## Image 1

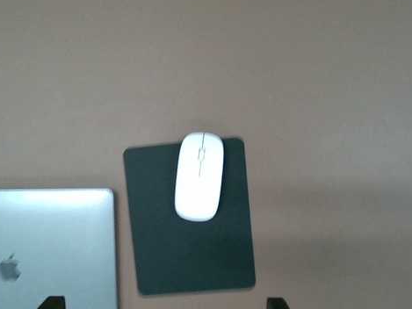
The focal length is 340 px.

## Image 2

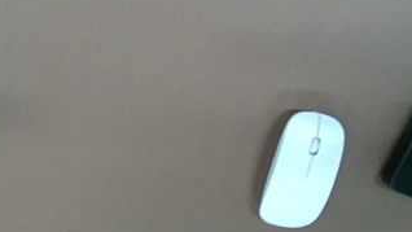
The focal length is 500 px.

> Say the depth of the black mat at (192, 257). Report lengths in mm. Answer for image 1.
468
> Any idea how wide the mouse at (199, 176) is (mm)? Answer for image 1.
57
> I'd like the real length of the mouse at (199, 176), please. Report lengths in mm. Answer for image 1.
114
